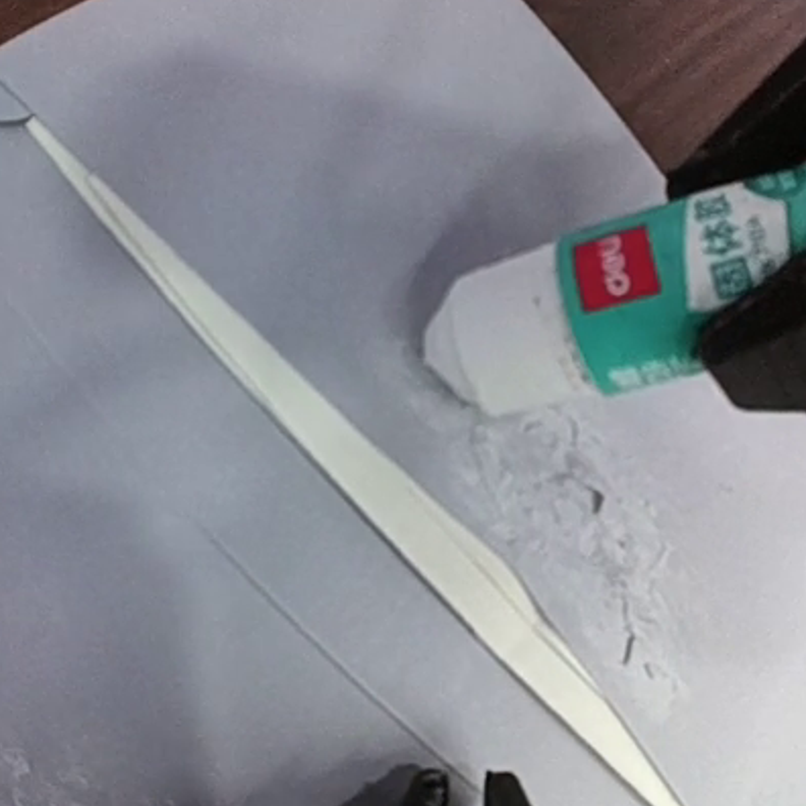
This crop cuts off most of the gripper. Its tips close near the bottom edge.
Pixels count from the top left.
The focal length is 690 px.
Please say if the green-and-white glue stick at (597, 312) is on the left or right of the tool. Pretty sure it's right.
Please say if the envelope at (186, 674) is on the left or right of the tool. Pretty sure it's left.
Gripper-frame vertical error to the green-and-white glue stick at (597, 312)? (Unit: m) It's 0.068 meters up in the gripper's frame.
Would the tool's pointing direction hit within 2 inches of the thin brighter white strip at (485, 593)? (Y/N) Y
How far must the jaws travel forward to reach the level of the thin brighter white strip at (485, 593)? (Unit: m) Estimated 0.021 meters.
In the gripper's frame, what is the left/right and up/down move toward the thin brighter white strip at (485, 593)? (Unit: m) Move 0.003 meters right and 0.024 meters up.
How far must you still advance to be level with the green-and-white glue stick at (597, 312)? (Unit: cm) Estimated 1.6 centimeters.
